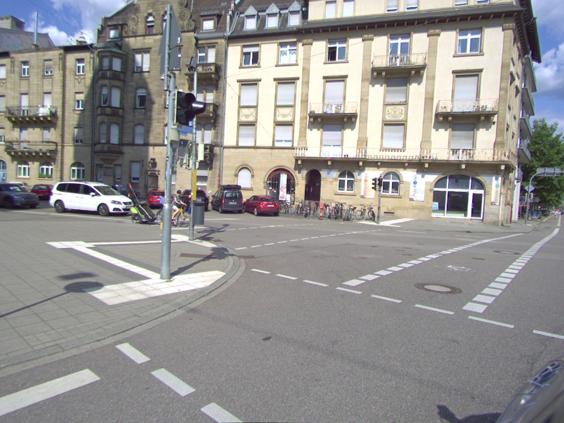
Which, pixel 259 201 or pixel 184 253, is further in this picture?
pixel 259 201

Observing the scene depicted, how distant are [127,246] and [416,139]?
2563cm

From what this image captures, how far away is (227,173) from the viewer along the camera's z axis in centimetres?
3251

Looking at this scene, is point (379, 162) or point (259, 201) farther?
point (379, 162)

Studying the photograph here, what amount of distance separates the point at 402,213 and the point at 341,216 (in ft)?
20.1

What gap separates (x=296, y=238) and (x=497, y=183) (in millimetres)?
21489

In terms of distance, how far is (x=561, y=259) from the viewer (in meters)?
10.5

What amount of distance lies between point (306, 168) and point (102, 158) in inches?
829

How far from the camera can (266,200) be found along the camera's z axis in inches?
991

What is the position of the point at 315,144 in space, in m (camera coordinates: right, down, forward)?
(2.87, -5.59, 30.64)

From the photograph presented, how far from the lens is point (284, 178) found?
104 ft

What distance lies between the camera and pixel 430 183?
2867 cm

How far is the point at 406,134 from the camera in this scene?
29.1 meters

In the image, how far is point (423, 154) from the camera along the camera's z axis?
1108 inches

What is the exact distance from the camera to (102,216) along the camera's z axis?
58.5ft

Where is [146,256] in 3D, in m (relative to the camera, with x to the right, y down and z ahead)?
(-3.19, 1.01, 8.04)

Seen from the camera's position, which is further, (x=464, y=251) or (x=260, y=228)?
(x=260, y=228)

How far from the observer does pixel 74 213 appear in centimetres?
1880

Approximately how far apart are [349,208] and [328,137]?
852 centimetres

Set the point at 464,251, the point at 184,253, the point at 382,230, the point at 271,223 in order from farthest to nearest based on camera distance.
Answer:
1. the point at 271,223
2. the point at 382,230
3. the point at 464,251
4. the point at 184,253

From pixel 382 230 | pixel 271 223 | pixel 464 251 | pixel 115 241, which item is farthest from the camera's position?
pixel 271 223

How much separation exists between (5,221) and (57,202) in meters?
7.45

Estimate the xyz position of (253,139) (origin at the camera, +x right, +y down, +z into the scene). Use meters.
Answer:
(-2.63, -6.43, 32.08)
